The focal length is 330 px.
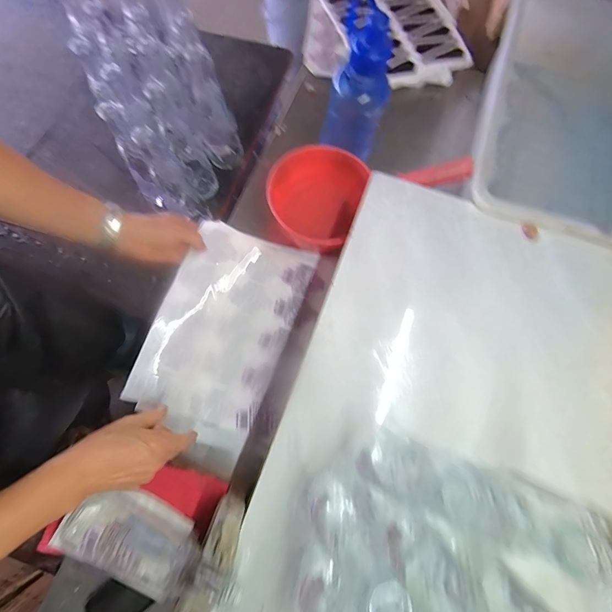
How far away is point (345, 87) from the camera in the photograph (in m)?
0.475

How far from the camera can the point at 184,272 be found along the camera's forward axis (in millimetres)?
506

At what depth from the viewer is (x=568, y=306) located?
457 mm

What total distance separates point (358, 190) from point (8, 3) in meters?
1.049

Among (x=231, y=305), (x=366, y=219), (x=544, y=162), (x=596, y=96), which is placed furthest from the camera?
(x=596, y=96)

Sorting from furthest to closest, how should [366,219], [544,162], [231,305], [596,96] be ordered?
[596,96], [544,162], [231,305], [366,219]

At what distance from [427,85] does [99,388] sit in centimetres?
95.1

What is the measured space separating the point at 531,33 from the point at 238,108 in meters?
0.651

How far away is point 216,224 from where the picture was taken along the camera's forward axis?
526 mm

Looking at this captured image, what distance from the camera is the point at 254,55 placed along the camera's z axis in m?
0.789

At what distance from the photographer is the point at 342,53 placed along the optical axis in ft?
2.271

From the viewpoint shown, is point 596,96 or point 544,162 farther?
point 596,96

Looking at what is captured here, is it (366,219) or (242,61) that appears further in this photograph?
(242,61)

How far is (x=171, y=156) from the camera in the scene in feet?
1.827

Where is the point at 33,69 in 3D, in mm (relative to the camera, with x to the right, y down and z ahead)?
(-639, -555, 774)

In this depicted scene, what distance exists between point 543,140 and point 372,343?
0.554 m

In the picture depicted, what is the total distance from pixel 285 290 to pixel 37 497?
38.8 cm

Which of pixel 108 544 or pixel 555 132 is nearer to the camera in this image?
pixel 108 544

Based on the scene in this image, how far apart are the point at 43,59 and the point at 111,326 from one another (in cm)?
66.0

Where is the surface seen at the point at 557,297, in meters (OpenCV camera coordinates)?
(0.352, -0.012, 0.460)

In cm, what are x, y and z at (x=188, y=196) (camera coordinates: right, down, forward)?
(-21.5, -20.1, 60.2)

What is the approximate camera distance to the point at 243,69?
78.0 cm

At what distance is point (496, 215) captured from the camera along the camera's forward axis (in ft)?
1.617
